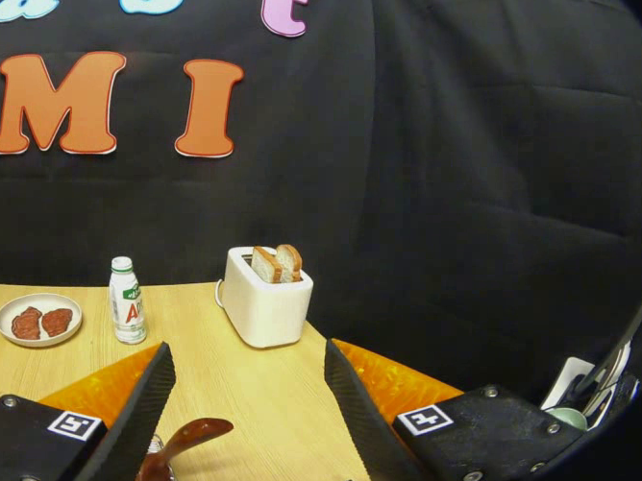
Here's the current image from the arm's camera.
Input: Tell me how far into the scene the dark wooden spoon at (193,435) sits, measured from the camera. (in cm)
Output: 18.5
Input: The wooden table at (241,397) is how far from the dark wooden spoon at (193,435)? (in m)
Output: 0.277
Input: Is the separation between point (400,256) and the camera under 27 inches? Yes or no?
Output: No.
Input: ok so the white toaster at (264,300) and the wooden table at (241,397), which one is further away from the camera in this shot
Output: white toaster
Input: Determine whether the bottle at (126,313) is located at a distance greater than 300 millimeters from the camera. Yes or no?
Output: Yes.
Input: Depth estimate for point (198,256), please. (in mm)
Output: 839
